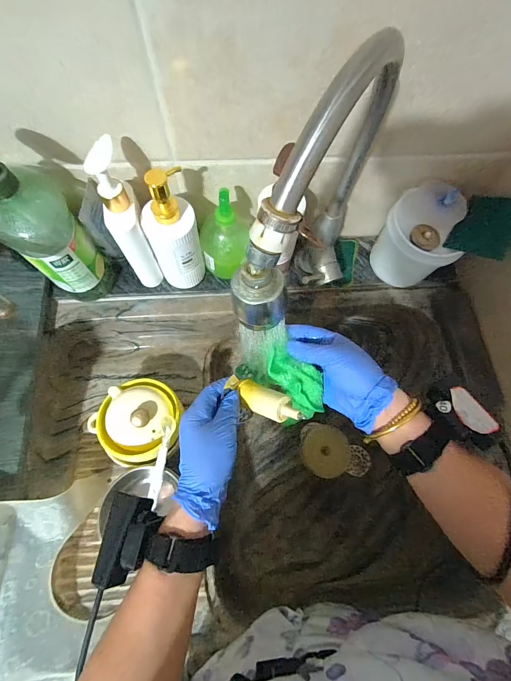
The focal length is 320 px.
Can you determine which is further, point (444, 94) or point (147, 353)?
point (147, 353)

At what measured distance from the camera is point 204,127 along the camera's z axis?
1.298ft

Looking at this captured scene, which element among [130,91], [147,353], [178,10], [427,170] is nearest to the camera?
[178,10]

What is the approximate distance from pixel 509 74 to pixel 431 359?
0.42 m

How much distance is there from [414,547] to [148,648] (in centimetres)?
54.3

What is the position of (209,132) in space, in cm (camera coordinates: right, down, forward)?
(-5.8, -26.3, 40.3)

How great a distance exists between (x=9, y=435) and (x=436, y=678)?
572 mm

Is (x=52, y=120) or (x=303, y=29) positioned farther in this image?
(x=52, y=120)

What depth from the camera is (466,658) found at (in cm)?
24.2

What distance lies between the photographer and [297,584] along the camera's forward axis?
567 mm

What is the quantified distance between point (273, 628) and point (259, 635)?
16 millimetres

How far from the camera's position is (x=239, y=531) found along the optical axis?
0.60m

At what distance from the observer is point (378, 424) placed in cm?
30.8

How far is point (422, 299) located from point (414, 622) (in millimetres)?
483

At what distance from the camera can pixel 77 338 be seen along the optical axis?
590 millimetres

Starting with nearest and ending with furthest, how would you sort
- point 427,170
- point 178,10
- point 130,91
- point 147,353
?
point 178,10 → point 130,91 → point 427,170 → point 147,353

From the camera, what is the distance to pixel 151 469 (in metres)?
0.49

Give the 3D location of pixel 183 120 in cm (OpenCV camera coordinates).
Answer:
(-8.7, -26.6, 38.5)

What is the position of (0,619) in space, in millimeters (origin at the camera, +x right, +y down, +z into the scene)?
(-319, 349, 397)

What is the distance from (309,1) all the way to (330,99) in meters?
0.20

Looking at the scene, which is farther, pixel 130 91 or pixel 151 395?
pixel 151 395

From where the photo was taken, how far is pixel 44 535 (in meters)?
0.43

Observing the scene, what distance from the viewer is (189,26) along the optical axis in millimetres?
300
